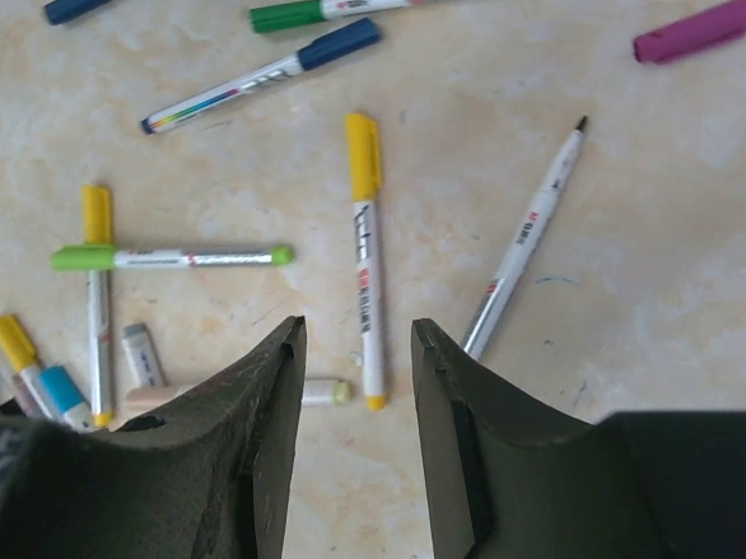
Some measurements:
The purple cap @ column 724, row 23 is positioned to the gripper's right.
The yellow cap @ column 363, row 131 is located 4.6 in from the end effector's fingertips.
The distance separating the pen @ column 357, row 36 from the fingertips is 5.9 in.
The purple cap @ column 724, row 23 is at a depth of 7.4 in.
